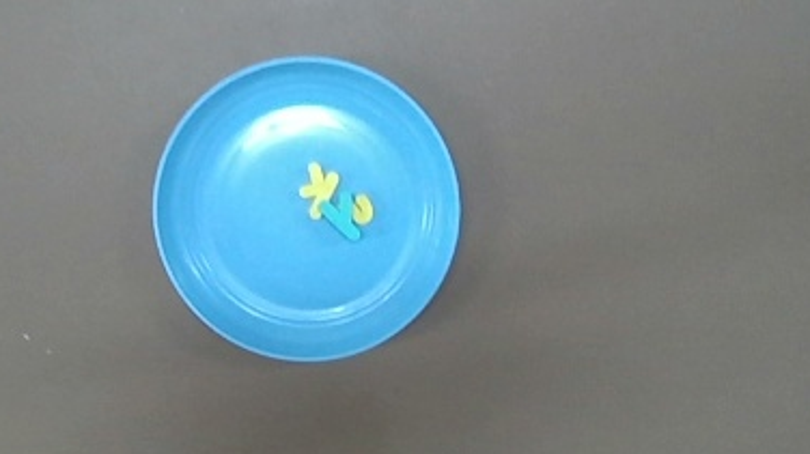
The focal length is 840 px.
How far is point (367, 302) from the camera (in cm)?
55.7
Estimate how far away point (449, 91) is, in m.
0.557
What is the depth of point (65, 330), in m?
0.569
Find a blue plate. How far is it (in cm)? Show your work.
Pixel: (304, 190)
Edge pixels: (154, 209), (459, 209)
Size in the image = 459 − 154 = 305 px
Actual size ≈ 19.8 cm
Distance from the camera = focal length × actual size / size in the image = 840 × 19.8 / 305 = 54.5 cm
